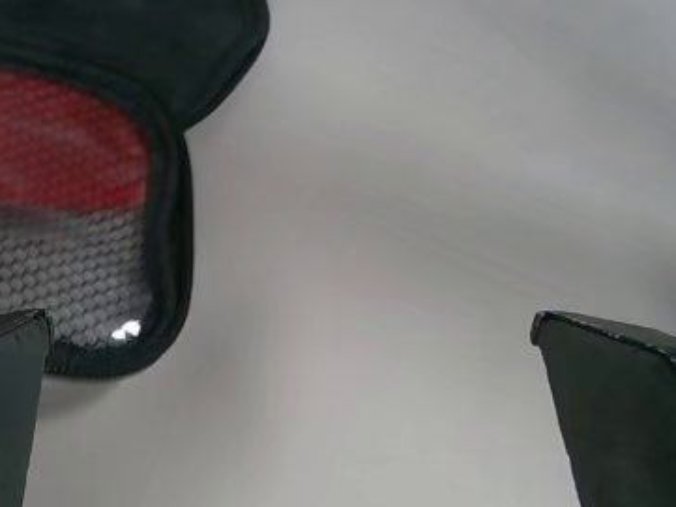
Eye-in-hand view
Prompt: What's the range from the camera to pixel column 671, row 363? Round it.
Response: 8 cm

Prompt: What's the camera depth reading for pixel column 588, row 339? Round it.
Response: 10 cm

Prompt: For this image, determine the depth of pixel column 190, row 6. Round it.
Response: 24 cm

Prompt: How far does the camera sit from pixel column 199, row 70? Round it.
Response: 23 cm

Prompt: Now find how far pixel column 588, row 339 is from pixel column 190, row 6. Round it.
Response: 19 cm

